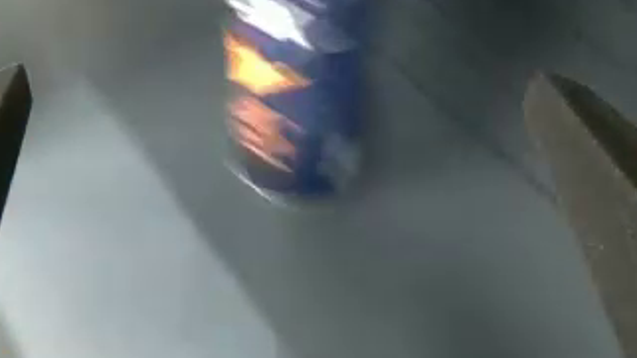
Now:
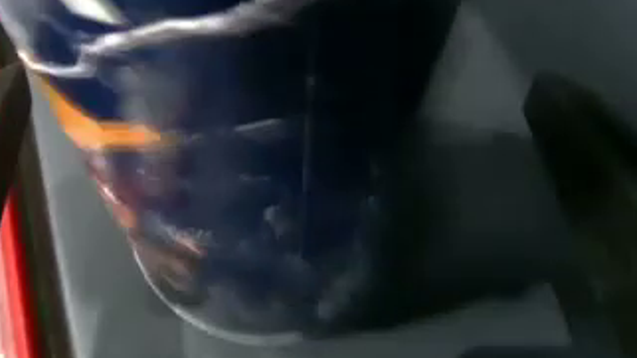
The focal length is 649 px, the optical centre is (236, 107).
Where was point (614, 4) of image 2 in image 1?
hidden
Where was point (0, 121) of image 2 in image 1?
on the gripper
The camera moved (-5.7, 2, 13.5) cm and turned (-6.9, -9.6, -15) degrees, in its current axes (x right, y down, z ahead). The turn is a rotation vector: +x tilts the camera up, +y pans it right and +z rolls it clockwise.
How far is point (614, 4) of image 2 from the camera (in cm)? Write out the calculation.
In image 1: hidden, so can't triangulate
Estimated depth ~ 21.8 cm
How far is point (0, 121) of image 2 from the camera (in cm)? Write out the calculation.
In image 1: it moves with the camera, so can't triangulate
Estimated depth ~ 10.5 cm
